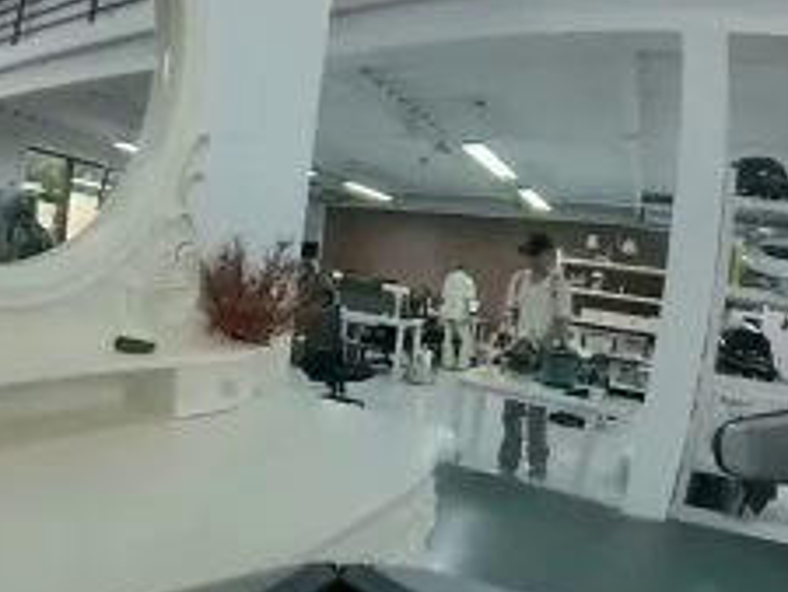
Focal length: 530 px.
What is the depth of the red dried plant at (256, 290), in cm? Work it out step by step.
Actual span ≈ 16.2 cm
Edge pixels: (201, 290), (299, 290)
Apparent span = 299 − 201 = 98 px
Distance from the camera = focal length × actual span / apparent span = 530 × 16.2 / 98 = 87.6 cm
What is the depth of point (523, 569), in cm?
170.6
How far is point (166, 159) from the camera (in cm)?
73.5
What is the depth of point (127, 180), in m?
0.720
